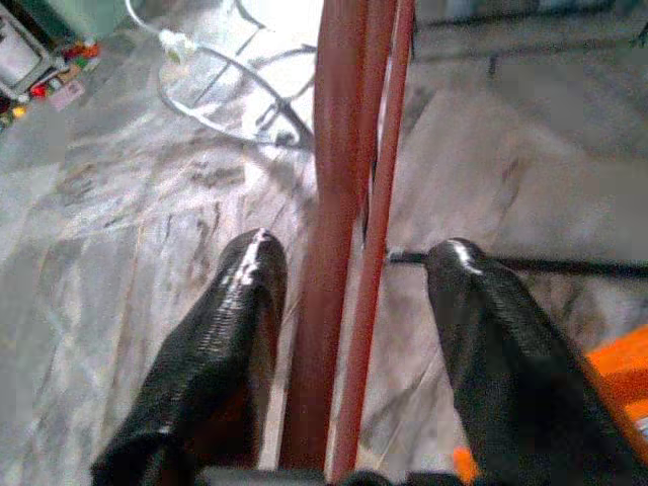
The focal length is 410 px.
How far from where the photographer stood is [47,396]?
36.64 inches

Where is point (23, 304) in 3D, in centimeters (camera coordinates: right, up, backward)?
(-79.1, -17.1, -108.1)

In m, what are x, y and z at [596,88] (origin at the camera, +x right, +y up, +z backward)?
(0.653, 0.361, -0.989)

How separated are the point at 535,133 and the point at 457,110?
0.20 metres

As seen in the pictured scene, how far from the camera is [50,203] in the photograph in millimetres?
1260

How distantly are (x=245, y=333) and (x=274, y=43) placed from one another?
4.879ft

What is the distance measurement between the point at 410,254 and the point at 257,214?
41.1cm

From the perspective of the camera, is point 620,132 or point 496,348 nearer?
point 496,348

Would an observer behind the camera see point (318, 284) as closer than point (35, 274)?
Yes

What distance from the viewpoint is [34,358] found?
3.240ft

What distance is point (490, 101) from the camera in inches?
41.07

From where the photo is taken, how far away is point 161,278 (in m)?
1.01

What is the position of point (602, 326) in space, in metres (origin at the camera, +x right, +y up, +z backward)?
(0.502, -0.158, -0.744)

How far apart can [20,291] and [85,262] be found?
7.62 inches

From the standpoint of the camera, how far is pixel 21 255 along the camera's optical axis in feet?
3.85

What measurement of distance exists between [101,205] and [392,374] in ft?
3.12

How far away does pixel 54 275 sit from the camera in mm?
1104

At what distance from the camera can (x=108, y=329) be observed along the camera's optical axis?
3.207 ft

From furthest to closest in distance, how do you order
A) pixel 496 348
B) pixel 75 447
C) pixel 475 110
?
1. pixel 475 110
2. pixel 75 447
3. pixel 496 348

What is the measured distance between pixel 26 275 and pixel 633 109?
5.188ft

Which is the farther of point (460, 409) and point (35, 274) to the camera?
point (35, 274)

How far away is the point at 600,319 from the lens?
2.464 feet

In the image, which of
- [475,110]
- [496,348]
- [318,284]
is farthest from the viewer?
[475,110]
